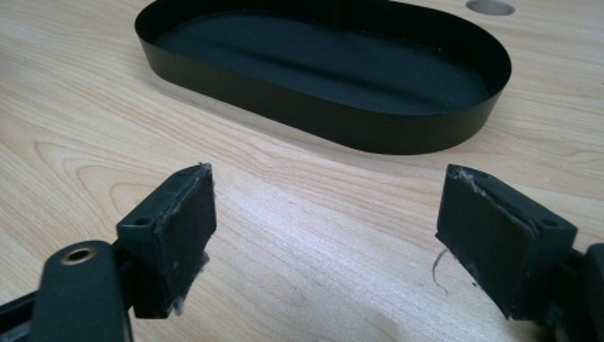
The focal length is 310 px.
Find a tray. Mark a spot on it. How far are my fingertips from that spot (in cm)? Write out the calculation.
Where the fingertips would meet: at (325, 188), depth ≈ 11.2 cm
Tray: at (381, 74), depth ≈ 24.5 cm
Ahead = object depth − fingertip depth = 24.5 − 11.2 = 13.3 cm
Right of the fingertips ≈ 5.4 cm
Down from the fingertips ≈ -8.3 cm
Straight-line distance = √(ahead² + right² + down²) = √(13.3² + 5.4² + (-8.3)²) = 16.6 cm
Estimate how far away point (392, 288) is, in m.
0.130
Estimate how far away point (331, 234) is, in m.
0.149
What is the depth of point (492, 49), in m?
0.219
